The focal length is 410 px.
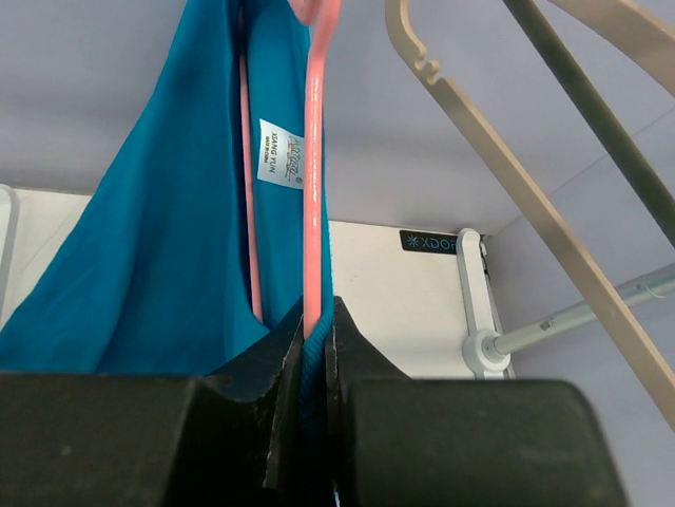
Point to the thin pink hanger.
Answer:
[313, 158]

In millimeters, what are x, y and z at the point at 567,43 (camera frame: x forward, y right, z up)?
(357, 201, 188)

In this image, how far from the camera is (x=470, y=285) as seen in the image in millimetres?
597

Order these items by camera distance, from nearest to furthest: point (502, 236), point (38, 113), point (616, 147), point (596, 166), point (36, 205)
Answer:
point (616, 147), point (38, 113), point (36, 205), point (596, 166), point (502, 236)

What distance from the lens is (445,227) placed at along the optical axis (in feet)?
2.120

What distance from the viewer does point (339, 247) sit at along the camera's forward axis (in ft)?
1.857

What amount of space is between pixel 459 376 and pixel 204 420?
55.3 centimetres

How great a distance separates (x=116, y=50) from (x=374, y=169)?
0.287m

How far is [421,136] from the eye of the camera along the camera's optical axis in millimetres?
457

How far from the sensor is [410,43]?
273mm

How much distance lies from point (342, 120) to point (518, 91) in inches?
7.01

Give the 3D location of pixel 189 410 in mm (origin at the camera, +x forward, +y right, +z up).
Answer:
(36, -13, -13)

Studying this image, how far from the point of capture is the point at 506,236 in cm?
66.3

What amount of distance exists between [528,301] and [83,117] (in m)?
0.603

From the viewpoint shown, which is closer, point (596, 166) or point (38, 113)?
point (38, 113)

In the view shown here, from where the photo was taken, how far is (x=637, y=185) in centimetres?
20.6

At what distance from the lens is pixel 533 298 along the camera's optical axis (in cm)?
60.5

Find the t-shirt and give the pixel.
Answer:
(169, 243)

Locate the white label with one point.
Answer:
(282, 154)

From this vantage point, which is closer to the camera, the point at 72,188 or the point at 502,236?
the point at 72,188
